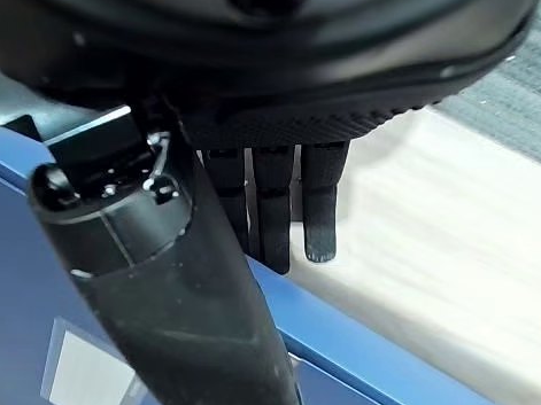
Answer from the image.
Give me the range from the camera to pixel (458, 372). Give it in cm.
21 cm.

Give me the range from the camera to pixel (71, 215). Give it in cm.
6 cm.

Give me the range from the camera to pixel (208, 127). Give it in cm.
7 cm.

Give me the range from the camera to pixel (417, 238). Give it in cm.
19 cm.

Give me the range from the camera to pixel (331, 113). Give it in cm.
7 cm.

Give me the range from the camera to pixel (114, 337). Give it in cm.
7 cm.

